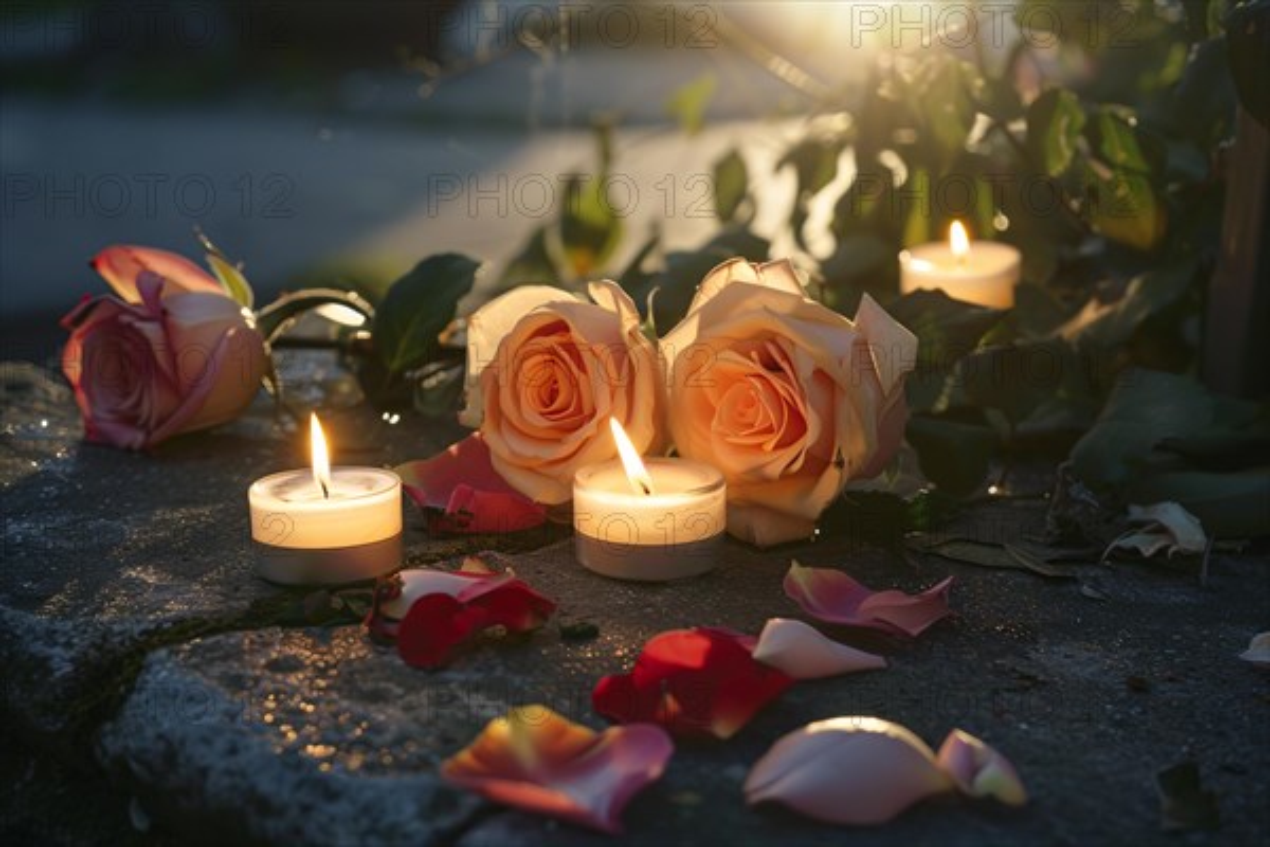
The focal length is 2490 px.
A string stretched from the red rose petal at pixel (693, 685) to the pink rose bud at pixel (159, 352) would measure 25cm.
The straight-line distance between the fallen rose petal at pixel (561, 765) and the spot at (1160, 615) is 18cm.
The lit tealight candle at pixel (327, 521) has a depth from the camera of 64cm.
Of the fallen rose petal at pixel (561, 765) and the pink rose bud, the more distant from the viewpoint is the pink rose bud.
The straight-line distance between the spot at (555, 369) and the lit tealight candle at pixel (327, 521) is 7cm.
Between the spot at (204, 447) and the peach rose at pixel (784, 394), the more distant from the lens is the spot at (204, 447).
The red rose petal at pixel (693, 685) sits 57cm from the camera.
